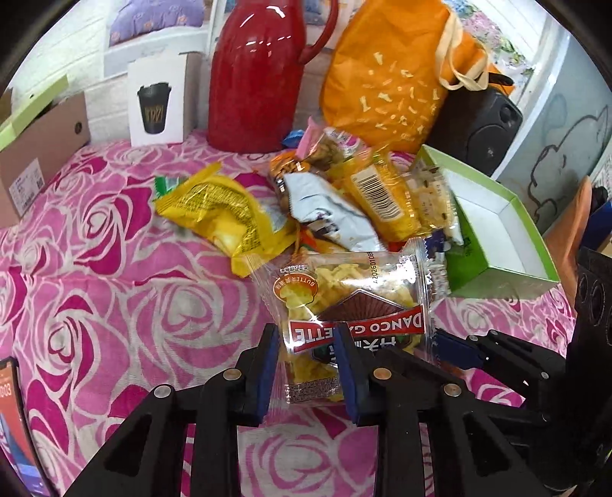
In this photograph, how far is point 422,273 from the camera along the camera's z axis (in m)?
0.136

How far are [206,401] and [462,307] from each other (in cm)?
26.4

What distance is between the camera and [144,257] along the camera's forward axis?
0.167 meters

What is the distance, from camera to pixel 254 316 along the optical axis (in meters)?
0.165

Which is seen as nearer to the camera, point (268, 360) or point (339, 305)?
point (268, 360)

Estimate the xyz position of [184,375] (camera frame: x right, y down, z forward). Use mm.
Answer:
(-81, 70, 129)

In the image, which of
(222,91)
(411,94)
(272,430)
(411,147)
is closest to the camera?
(272,430)

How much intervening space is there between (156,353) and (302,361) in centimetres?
10.2

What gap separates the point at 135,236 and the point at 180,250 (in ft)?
0.176

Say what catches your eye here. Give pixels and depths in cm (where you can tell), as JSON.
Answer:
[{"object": "cardboard box", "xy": [42, 145]}, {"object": "red jug", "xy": [253, 77], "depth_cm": 21.8}, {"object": "clear Danco Galette biscuit packet", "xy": [344, 294]}, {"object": "orange bag", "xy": [386, 69]}, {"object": "open green box", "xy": [497, 245], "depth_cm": 32.2}, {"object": "black speaker", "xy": [478, 126], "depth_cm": 26.4}]

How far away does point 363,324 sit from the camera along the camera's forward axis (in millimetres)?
128

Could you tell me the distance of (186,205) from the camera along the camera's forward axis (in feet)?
0.493

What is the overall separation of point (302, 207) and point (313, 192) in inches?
0.89

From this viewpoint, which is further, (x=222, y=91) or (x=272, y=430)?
(x=222, y=91)

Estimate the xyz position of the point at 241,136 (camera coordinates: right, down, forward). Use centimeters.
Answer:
(-9.0, -18.0, 27.7)

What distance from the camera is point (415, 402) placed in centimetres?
6.0

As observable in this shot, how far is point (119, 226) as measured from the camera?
0.574 feet

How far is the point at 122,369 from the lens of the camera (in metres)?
0.115
